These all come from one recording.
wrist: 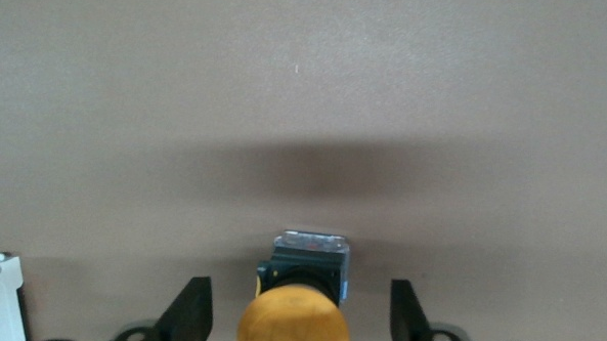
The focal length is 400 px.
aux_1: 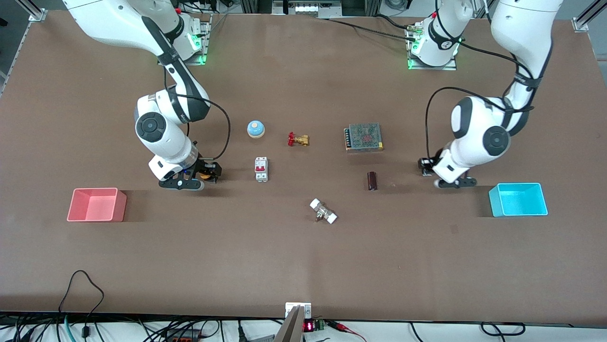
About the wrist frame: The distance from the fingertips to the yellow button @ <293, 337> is 1.2 in.
